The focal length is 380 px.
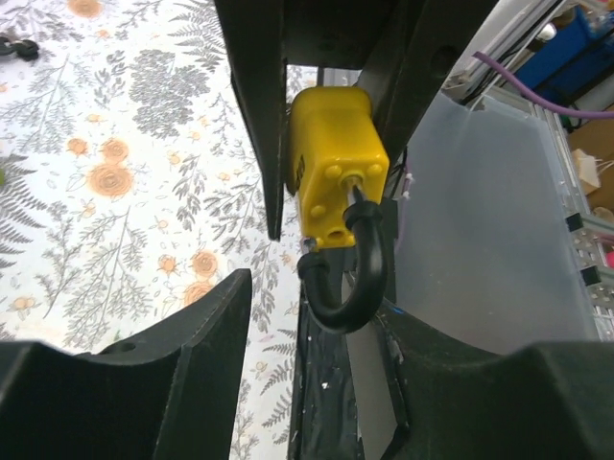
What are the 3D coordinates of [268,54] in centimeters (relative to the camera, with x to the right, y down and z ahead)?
(-0.9, -5.1, 10.7)

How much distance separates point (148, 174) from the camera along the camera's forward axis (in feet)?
1.44

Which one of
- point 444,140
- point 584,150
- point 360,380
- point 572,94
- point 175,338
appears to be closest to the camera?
point 175,338

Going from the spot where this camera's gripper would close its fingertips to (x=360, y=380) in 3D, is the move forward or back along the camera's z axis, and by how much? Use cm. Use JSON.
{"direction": "back", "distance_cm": 3.9}

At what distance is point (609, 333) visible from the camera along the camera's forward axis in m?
0.61

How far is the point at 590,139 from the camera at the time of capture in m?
1.94

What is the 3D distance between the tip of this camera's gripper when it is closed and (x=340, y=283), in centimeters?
32.7

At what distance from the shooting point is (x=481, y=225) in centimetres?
60.8

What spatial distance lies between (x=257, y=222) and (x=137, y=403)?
1.357 ft

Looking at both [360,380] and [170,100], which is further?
[170,100]

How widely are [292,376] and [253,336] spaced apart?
0.191ft

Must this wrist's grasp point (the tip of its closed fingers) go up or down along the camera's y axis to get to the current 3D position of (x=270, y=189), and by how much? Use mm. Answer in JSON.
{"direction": "up", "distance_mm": 34}

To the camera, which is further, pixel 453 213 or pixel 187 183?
pixel 453 213

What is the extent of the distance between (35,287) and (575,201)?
2.938ft

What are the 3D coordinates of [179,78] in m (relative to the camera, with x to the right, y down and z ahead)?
(-0.165, -0.215, 0.516)

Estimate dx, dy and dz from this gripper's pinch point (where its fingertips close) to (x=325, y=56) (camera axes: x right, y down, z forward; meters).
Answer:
(0.012, -0.092, 0.007)

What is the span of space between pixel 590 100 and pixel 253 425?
258.8cm

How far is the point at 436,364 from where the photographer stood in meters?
0.06

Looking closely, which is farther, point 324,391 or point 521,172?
point 521,172

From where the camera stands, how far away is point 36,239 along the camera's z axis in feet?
1.21

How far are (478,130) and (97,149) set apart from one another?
25.80 inches

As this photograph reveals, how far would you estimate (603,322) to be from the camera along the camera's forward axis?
2.027ft

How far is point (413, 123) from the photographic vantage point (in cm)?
12.4

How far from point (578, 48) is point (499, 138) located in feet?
6.37

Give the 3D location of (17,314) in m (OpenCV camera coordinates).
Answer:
(-0.254, 0.073, 0.335)

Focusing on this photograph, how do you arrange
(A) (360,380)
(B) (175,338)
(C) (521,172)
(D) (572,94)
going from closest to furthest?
1. (B) (175,338)
2. (A) (360,380)
3. (C) (521,172)
4. (D) (572,94)

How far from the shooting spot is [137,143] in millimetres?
450
